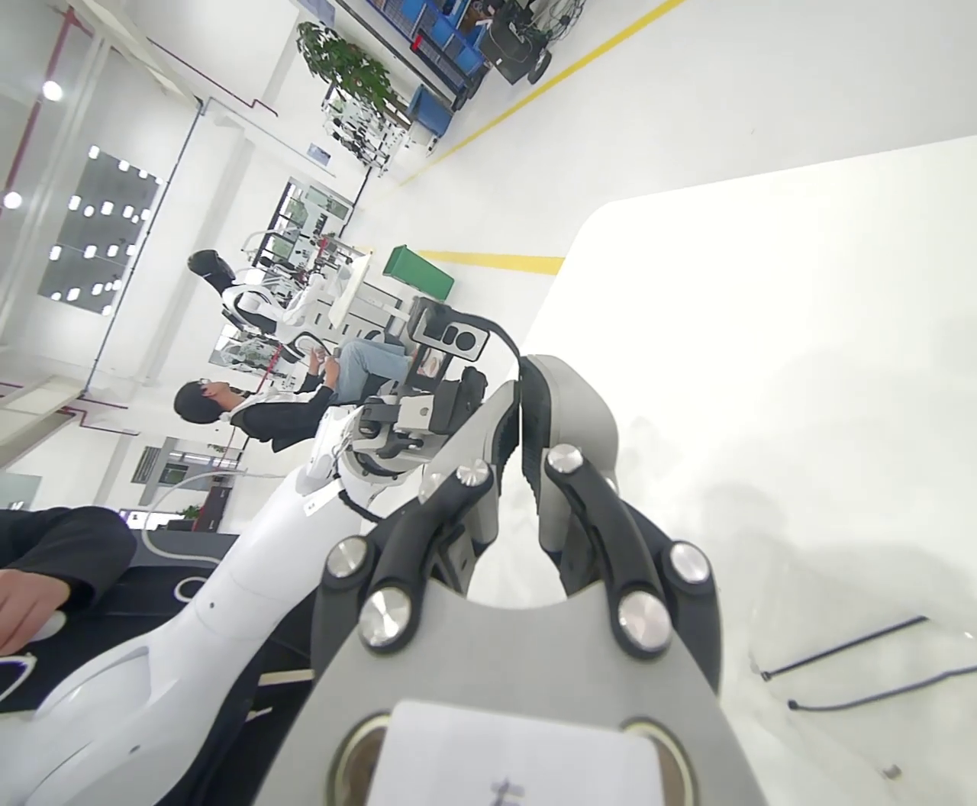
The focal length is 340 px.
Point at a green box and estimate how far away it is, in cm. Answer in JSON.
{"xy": [408, 267], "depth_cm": 245.9}
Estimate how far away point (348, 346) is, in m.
2.08
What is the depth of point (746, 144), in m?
1.15
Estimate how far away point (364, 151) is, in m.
5.46
